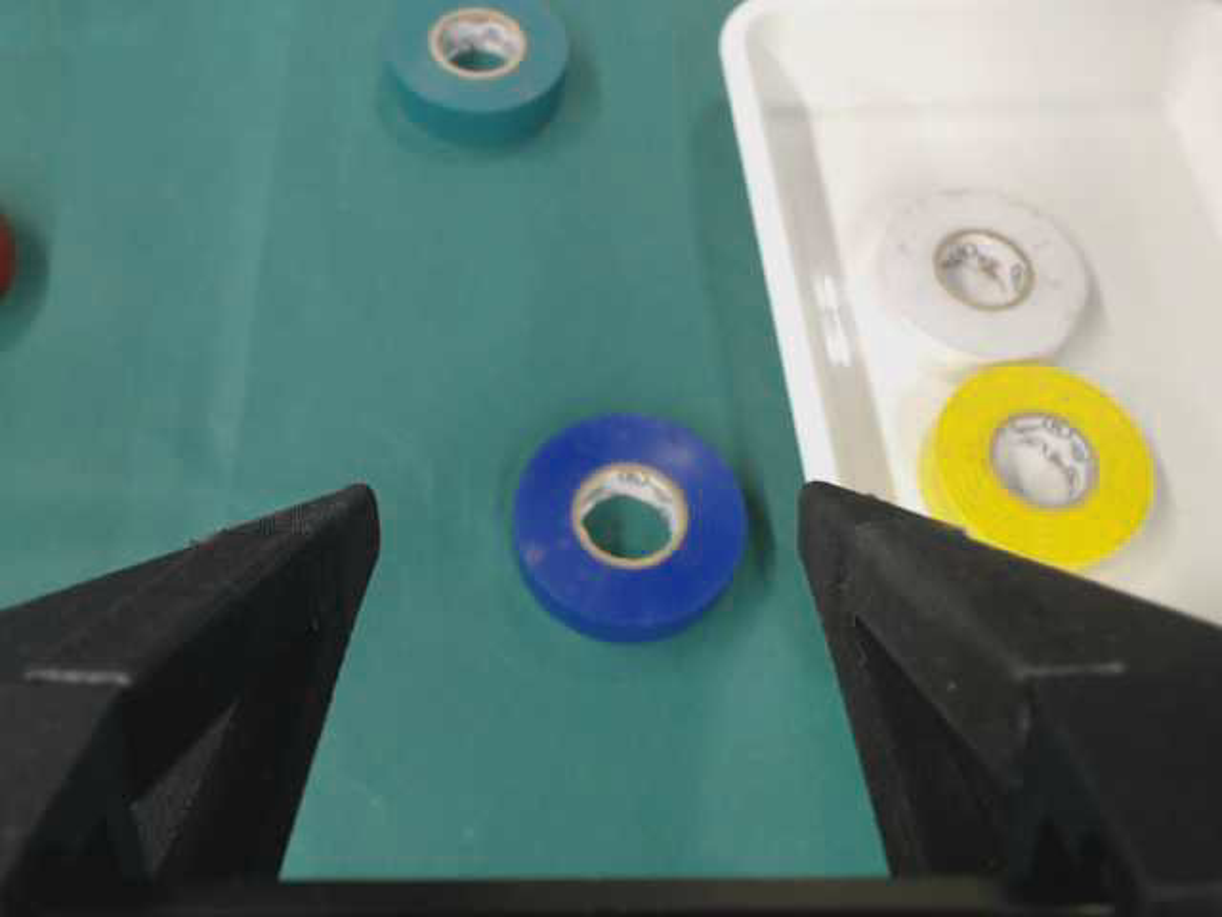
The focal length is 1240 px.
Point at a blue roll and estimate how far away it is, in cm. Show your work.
Pixel: (655, 463)
Opposite edges: (514, 528), (745, 528)
Span in pixels = 745 − 514 = 231 px
Real span ≈ 7.3 cm
Depth = focal length × real span ÷ span in pixels = 1240 × 7.3 ÷ 231 = 39.2 cm
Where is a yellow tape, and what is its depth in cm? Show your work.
Pixel: (1020, 425)
Opposite edges: (943, 416), (1144, 517)
Span in pixels = √((1144 − 943)² + (517 − 416)²) = 225 px
Real span ≈ 7.2 cm
Depth = focal length × real span ÷ span in pixels = 1240 × 7.2 ÷ 225 = 39.7 cm
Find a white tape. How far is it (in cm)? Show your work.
Pixel: (978, 268)
Opposite edges: (877, 277), (1087, 277)
Span in pixels = 1087 − 877 = 210 px
Real span ≈ 7.6 cm
Depth = focal length × real span ÷ span in pixels = 1240 × 7.6 ÷ 210 = 44.9 cm
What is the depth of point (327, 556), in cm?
13.6
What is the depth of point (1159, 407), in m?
0.445
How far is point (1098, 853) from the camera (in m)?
0.079
